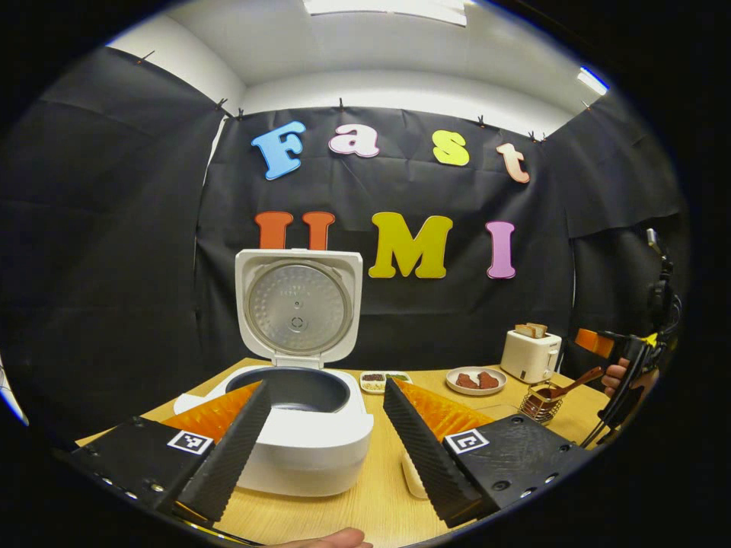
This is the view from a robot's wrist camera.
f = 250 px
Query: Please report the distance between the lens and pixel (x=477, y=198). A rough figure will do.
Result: 102 cm.
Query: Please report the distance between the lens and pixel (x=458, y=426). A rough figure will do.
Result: 8 cm.
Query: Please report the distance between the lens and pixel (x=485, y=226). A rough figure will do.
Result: 105 cm.
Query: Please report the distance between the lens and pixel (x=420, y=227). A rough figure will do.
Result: 101 cm.
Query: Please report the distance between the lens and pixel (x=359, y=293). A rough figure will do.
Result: 44 cm.
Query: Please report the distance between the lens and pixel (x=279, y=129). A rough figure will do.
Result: 95 cm.
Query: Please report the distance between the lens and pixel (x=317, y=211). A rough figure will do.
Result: 96 cm.
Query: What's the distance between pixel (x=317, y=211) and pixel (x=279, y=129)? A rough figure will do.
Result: 57 cm.
